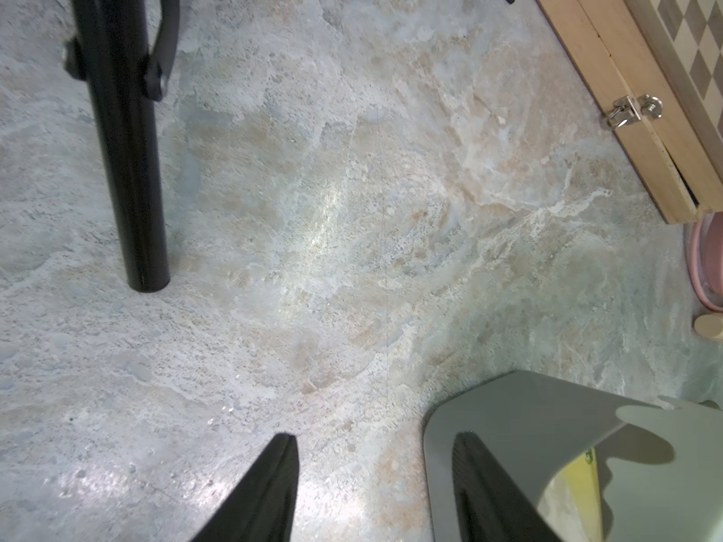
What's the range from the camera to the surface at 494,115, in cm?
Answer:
Around 22.9 cm.
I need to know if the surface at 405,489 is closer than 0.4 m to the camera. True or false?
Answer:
True.
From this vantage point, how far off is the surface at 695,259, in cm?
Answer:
Around 32.6 cm.
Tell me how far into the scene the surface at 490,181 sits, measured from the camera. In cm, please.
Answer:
Around 22.6 cm.
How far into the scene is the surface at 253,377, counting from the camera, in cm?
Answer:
Around 16.3 cm.
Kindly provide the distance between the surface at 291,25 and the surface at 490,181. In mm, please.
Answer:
Around 160 mm.
